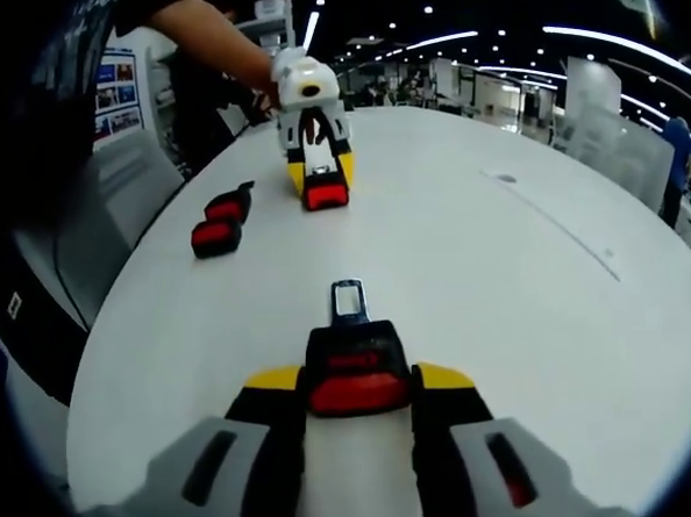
### camera to the spot at (x=443, y=347) distance pls
In millimetres, please. Tell me briefly.
In camera coordinates, the spot at (x=443, y=347) has a depth of 133 mm.

### camera to the spot at (x=482, y=386) distance pls
In millimetres, please. Tell me briefly.
In camera coordinates, the spot at (x=482, y=386) has a depth of 109 mm.

### camera to the spot at (x=538, y=116) distance pls
In millimetres, please. Tell me briefly.
In camera coordinates, the spot at (x=538, y=116) has a depth of 3456 mm.

### camera to the spot at (x=368, y=410) distance pls
In millimetres, please. Tell me briefly.
In camera coordinates, the spot at (x=368, y=410) has a depth of 97 mm.

### camera to the spot at (x=180, y=382) distance pls
In millimetres, please. Tell me briefly.
In camera coordinates, the spot at (x=180, y=382) has a depth of 121 mm.

